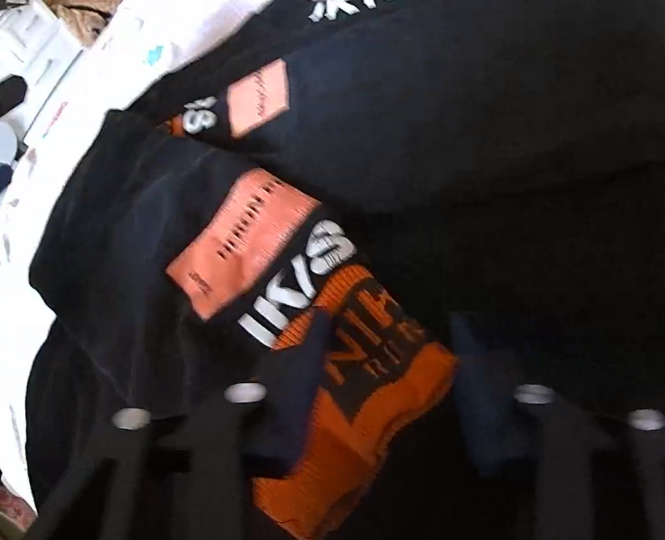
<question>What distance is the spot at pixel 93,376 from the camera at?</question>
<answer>~0.18 meters</answer>
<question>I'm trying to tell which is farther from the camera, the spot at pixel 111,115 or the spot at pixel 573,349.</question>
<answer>The spot at pixel 111,115</answer>
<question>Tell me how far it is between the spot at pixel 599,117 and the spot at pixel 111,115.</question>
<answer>~0.34 meters</answer>
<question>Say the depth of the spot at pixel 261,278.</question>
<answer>~0.16 meters</answer>
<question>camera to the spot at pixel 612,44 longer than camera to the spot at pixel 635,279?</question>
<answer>Yep</answer>
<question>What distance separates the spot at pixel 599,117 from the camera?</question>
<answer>~0.12 meters</answer>
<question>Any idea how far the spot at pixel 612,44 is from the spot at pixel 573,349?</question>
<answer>~0.14 meters</answer>
